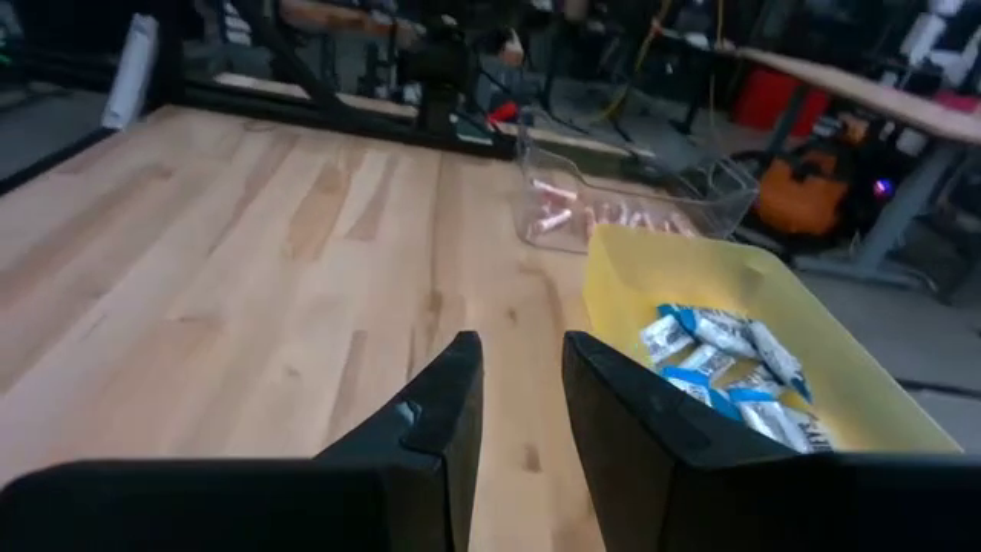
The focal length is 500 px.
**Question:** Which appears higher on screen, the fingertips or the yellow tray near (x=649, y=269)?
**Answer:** the yellow tray near (x=649, y=269)

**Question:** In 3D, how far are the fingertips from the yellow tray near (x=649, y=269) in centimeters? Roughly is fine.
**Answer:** 38 centimetres

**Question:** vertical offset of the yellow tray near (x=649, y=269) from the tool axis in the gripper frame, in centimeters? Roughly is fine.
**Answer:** 10 centimetres down

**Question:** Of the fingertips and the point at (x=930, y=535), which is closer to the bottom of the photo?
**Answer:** the point at (x=930, y=535)

